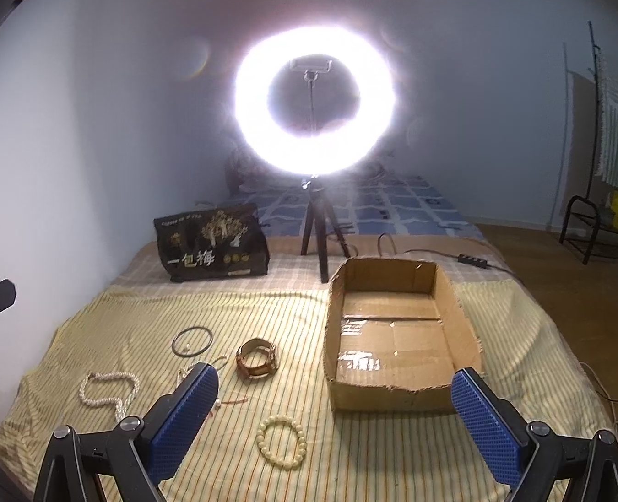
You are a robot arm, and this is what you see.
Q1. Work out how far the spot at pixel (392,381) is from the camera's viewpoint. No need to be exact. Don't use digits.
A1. thirty centimetres

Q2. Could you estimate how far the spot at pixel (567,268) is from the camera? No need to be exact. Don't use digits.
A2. one hundred twelve centimetres

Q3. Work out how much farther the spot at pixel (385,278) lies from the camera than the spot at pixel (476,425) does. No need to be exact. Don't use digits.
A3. forty centimetres

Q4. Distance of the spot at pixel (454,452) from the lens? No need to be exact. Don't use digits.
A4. twenty-one centimetres

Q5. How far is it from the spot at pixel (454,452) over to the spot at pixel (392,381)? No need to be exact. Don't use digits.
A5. twelve centimetres

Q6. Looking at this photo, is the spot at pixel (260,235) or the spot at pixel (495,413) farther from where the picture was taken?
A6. the spot at pixel (260,235)

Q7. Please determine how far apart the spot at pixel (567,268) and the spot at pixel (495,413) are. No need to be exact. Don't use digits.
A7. one hundred seventy-nine centimetres

